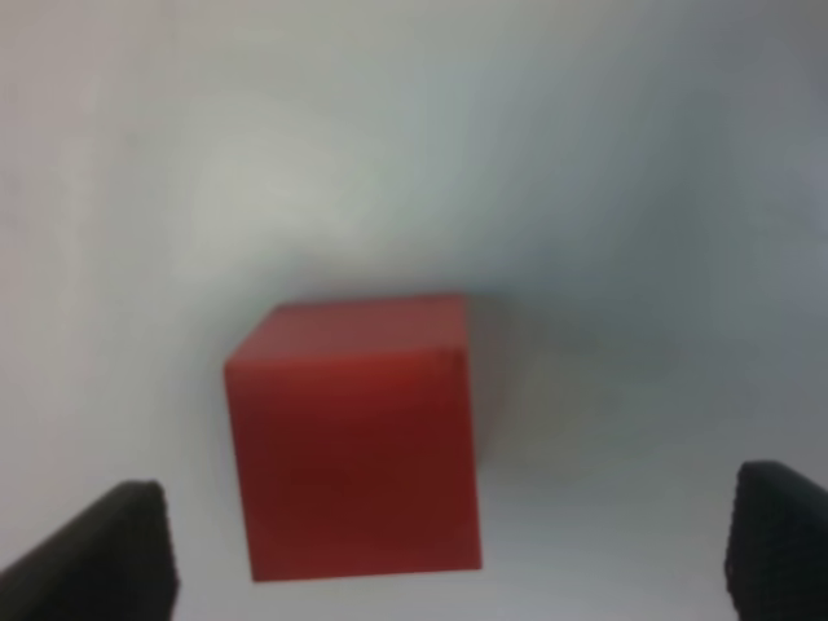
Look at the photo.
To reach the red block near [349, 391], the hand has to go left.
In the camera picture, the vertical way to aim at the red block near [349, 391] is up.
